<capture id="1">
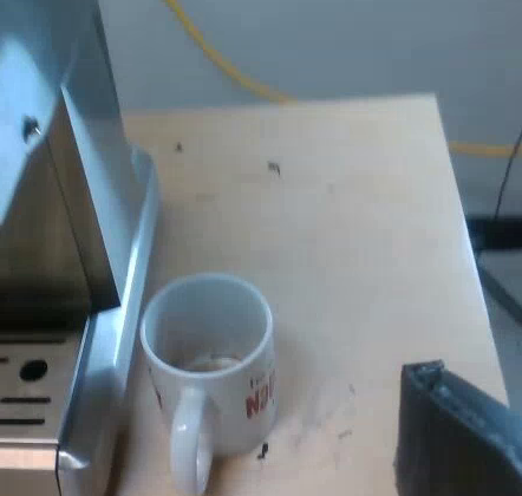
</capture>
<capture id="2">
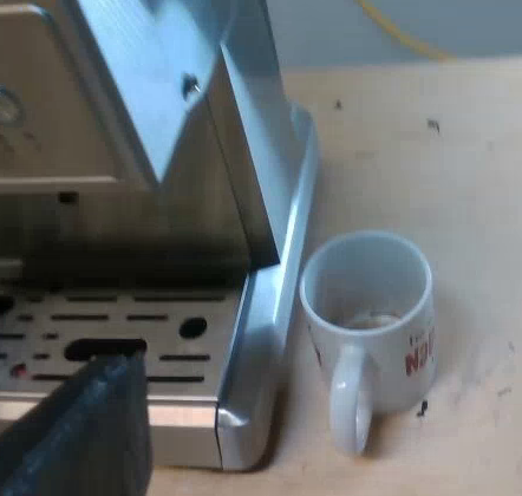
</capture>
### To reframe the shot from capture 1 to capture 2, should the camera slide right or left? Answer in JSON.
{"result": "left"}

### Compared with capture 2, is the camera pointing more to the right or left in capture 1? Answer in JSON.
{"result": "right"}

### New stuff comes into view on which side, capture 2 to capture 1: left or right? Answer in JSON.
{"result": "right"}

